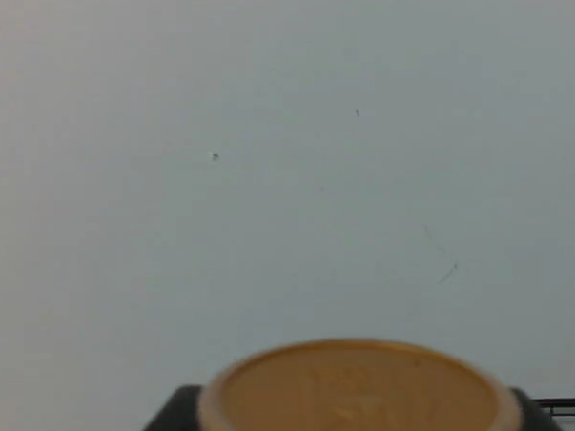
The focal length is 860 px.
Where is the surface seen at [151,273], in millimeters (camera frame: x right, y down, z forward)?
(-59, 25, 379)

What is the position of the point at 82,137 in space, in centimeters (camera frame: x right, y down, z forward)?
(-8.4, -3.2, 36.1)

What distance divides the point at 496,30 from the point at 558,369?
16.4 centimetres

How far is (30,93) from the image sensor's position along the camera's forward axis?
13.98 inches

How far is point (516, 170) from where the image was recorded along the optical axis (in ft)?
1.239

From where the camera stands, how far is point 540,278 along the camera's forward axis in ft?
1.287

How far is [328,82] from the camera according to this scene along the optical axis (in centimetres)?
36.1

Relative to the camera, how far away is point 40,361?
386mm

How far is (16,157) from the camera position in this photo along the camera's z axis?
361mm

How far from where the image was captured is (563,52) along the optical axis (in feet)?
1.199

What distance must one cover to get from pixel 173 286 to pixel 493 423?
11.39 inches

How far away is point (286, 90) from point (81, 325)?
13.7 cm

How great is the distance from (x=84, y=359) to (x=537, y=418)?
31.3cm

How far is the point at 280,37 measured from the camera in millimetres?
355
